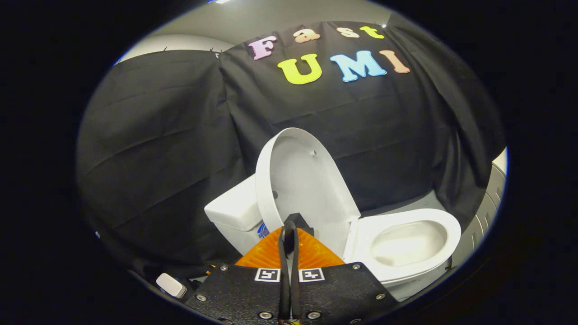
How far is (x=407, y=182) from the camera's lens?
92.0 cm

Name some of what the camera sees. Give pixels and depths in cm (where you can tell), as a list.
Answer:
- open bowl (407,246)
- small white block (170,285)
- seat ring (445,225)
- tank (235,210): 17.6 cm
- grey cabinet (485,211)

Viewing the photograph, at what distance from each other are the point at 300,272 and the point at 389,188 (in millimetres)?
1179

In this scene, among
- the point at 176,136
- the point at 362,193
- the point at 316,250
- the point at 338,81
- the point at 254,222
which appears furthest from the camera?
the point at 362,193

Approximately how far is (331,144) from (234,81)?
99.8 centimetres

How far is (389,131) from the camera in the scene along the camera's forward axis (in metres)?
0.858

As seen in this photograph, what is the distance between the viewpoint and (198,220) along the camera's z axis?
2.418 feet

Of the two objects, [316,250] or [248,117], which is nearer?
[316,250]

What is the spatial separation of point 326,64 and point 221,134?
3.294 feet

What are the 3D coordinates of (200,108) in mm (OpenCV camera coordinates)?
(-672, -501, 832)

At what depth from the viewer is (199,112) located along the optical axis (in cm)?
82.7

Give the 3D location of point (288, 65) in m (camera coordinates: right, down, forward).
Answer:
(-0.038, -0.945, 0.903)

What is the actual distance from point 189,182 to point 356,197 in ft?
3.848

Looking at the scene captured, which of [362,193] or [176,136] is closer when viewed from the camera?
[176,136]

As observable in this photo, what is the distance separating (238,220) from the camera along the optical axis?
0.170 meters

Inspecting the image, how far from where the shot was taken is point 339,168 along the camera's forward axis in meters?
1.011

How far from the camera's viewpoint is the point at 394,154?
893 millimetres

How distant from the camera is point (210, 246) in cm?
74.3
